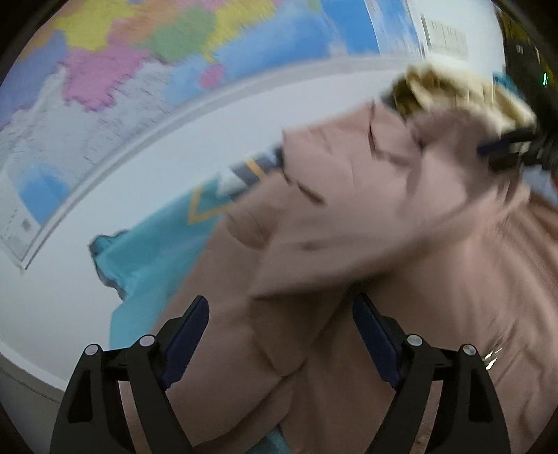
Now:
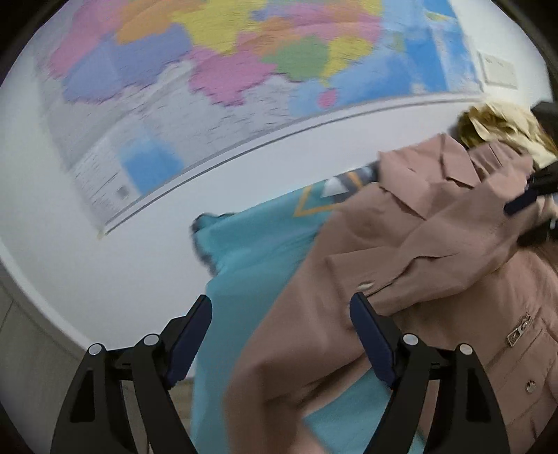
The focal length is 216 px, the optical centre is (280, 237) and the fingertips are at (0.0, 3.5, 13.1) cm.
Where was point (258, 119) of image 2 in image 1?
[132, 118]
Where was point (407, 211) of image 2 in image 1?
[318, 204]
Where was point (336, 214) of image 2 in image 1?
[220, 221]
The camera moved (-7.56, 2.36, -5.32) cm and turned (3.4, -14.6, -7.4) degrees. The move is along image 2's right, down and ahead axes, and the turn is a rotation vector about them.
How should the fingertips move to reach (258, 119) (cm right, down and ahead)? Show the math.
Same point in image 1: (132, 118)
Lens distortion: too large to triangulate
Depth ≈ 28.6 cm
Right of the camera ≈ -3.4 cm
Down from the camera ≈ -17.6 cm
From the fingertips = (right, down, depth) − fingertips = (-3.4, -17.6, 28.6) − (0.0, 3.5, 13.1) = (-3.4, -21.1, 15.5) cm
Is that point where the fingertips would close? no
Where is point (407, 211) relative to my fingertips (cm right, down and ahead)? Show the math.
Same point in image 1: (318, 204)
Lens distortion: too large to triangulate
Depth ≈ 26.4 cm
Right of the camera ≈ 17.8 cm
Down from the camera ≈ -3.6 cm
From the fingertips = (right, down, depth) − fingertips = (17.8, -3.6, 26.4) − (0.0, 3.5, 13.1) = (17.8, -7.1, 13.3) cm
Is that point where the fingertips would close? no
